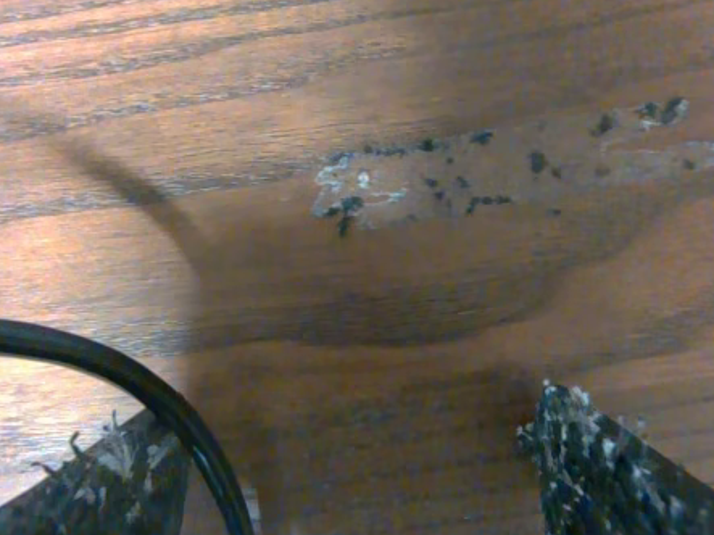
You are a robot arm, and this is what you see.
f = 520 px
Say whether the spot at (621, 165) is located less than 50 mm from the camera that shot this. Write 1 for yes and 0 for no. 0
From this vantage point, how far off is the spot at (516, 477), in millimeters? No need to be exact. 98
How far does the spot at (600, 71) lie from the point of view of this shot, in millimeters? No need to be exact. 104
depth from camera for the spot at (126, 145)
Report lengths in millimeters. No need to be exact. 101
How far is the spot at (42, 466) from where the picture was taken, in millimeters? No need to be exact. 97
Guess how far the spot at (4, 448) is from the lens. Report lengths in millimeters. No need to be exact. 97
